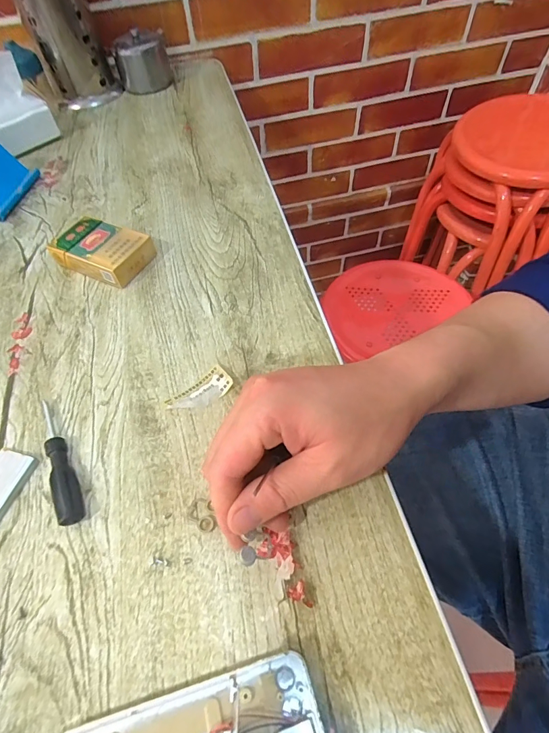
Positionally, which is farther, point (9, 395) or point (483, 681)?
point (483, 681)

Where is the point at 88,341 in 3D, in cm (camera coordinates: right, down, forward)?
(-16.2, -2.2, 34.1)

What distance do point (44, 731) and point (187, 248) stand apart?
1.206 ft

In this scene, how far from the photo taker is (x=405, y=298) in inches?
29.87

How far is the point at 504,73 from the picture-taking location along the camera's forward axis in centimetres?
88.9

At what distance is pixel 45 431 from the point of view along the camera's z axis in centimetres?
29.3

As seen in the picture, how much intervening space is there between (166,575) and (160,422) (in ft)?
0.339

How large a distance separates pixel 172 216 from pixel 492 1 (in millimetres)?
840

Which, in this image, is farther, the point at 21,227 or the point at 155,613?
the point at 21,227

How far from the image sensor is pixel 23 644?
0.220 meters

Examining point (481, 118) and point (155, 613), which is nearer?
point (155, 613)

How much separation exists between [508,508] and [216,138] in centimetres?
54.9

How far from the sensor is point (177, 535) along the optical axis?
9.70 inches

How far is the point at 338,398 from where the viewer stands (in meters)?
0.207

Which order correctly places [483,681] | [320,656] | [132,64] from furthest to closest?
1. [483,681]
2. [132,64]
3. [320,656]

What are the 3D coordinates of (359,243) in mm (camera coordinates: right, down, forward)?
(257, -371, 1182)

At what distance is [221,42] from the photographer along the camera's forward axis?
689mm

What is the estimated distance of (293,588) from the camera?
0.225 metres

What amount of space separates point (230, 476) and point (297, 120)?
0.864 meters

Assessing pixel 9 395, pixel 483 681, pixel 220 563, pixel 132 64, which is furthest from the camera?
pixel 483 681

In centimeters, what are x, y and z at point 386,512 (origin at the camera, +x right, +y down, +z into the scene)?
(7.0, 9.1, 24.4)

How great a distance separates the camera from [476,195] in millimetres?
787

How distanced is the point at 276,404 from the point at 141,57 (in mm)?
661
